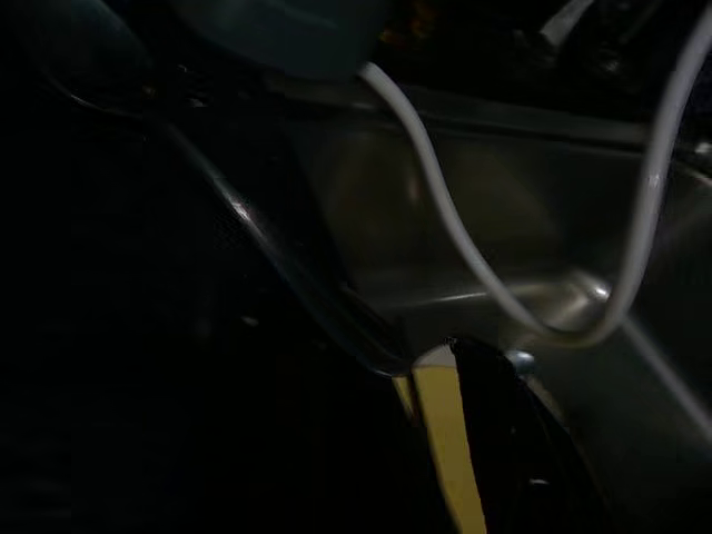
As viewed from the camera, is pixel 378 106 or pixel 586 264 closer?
pixel 378 106

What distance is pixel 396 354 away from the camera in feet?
0.333

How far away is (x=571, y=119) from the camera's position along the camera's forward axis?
1.204 feet

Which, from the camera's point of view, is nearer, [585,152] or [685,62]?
[685,62]

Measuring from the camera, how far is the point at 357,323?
11.6cm

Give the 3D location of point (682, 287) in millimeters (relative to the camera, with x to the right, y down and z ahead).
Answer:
(355, 21, 488)

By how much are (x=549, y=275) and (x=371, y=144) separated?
0.315 metres

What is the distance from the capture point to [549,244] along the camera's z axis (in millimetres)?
482

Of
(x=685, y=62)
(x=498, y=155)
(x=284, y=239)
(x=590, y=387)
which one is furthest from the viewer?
(x=590, y=387)

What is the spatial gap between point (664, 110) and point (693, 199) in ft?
0.918

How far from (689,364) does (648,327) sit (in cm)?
5.3

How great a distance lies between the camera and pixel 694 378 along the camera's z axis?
47.8 centimetres

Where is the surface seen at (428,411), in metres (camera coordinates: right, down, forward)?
(0.013, 0.026, 0.083)

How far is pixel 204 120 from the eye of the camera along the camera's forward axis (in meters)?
0.128

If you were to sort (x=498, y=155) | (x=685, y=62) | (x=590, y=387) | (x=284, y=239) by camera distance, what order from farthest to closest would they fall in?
(x=590, y=387), (x=498, y=155), (x=685, y=62), (x=284, y=239)

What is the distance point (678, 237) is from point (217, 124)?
51.6 centimetres

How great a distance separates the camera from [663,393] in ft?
1.563

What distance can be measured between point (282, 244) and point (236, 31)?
141mm

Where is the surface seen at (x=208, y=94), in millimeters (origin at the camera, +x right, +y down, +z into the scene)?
(-46, -54, 138)

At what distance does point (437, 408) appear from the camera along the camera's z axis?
8.3cm

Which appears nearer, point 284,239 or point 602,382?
point 284,239

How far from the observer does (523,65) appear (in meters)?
0.358
